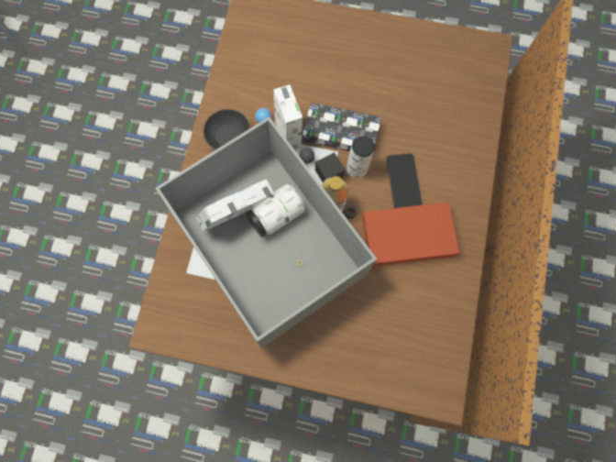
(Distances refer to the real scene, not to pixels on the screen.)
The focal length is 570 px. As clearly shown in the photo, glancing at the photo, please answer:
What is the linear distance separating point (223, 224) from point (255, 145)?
206 millimetres

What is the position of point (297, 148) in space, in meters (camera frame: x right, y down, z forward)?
(-0.027, -0.210, 1.443)

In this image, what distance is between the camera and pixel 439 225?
1.365m

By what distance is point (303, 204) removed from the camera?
1.343 m

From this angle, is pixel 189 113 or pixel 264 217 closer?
pixel 264 217

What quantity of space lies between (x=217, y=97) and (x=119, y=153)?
3.420ft

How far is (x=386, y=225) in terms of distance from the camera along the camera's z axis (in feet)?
4.466

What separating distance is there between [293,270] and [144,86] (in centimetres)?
148.5

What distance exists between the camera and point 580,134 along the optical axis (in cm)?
244.9

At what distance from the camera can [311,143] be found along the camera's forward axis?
1455 millimetres

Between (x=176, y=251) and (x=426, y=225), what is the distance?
1.970 feet

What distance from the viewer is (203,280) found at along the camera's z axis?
4.417 feet

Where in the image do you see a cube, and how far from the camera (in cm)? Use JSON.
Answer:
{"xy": [329, 167], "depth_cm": 138.0}

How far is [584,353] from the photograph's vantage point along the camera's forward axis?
2.192m

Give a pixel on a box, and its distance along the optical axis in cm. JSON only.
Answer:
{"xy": [233, 205], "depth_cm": 127.4}

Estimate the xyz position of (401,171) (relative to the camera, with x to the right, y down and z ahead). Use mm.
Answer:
(232, -146, 1431)

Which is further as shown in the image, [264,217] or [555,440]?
[555,440]

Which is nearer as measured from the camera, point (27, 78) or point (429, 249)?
point (429, 249)

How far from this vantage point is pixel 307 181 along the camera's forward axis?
129.8 centimetres
